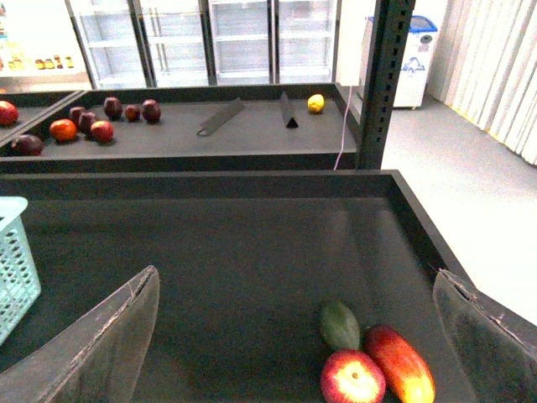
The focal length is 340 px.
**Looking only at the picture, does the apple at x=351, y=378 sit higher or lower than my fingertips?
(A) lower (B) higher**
A

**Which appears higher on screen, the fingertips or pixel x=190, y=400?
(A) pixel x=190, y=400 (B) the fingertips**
B

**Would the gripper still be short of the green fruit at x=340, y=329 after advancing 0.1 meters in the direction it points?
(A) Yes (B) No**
A

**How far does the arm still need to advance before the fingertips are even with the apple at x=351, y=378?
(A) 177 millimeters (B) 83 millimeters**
A

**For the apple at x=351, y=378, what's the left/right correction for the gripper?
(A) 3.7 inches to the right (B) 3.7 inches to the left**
A

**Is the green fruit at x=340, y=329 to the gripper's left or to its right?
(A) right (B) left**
A

